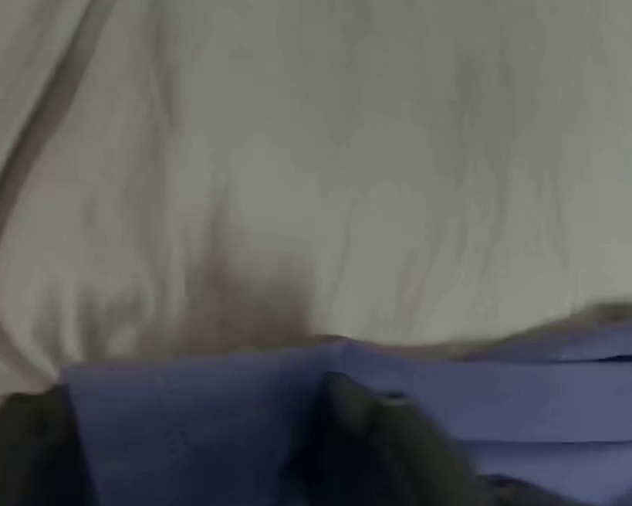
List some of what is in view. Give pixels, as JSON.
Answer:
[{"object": "shirt", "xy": [584, 406]}]

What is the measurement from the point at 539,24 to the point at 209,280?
0.18 metres

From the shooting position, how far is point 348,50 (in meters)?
0.13

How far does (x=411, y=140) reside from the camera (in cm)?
13.0

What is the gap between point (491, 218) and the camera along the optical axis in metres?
0.13

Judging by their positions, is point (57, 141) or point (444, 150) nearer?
point (57, 141)

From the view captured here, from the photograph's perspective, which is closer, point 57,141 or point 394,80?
point 57,141

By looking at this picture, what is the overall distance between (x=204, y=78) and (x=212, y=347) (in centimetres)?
7.4

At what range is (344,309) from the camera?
11.3 centimetres

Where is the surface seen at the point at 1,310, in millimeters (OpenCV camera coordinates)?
(-75, 17, 88)

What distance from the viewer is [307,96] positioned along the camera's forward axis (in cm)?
12.3

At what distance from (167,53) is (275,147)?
0.04 meters

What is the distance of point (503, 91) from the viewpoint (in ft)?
0.48

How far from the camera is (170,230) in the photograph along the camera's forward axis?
104mm

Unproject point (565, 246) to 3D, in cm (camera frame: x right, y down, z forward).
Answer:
(8.7, 0.0, 13.9)

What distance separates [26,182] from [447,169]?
12.1 centimetres

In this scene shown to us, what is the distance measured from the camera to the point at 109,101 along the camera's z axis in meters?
0.11
